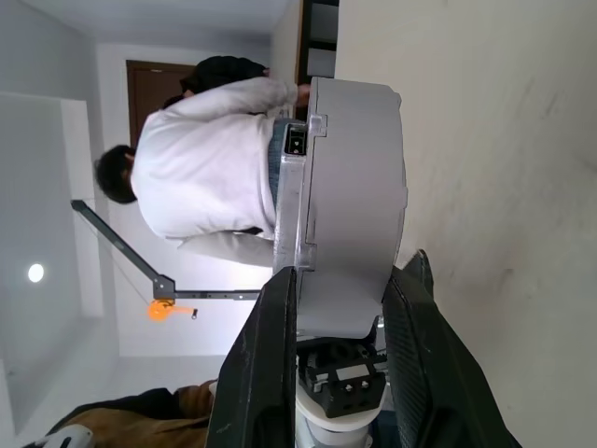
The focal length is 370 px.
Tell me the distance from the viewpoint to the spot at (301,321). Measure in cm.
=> 10.1 cm
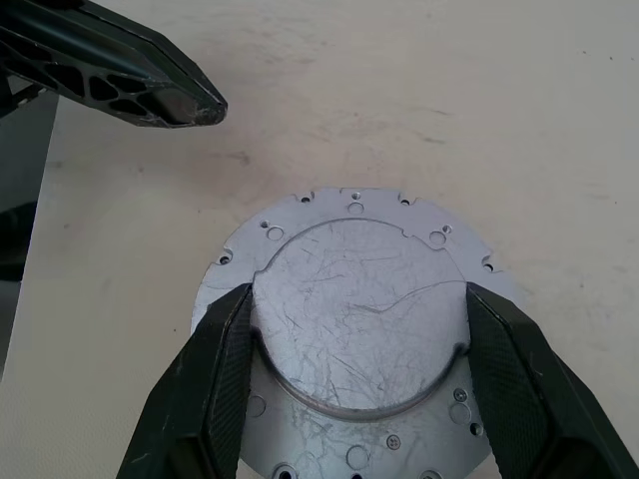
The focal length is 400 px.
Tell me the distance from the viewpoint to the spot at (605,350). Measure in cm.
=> 13.2 cm
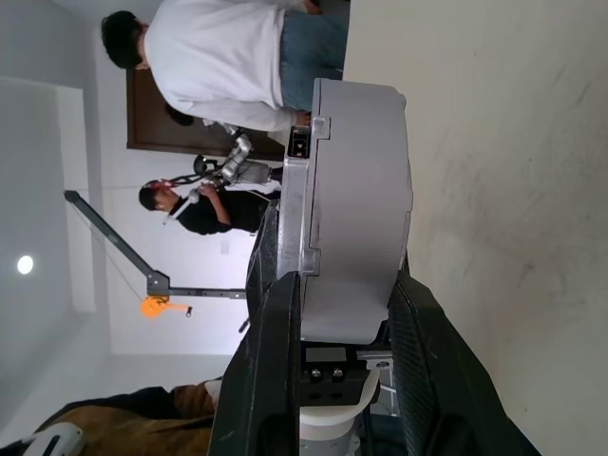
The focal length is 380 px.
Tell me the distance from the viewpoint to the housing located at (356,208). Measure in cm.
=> 8.3 cm
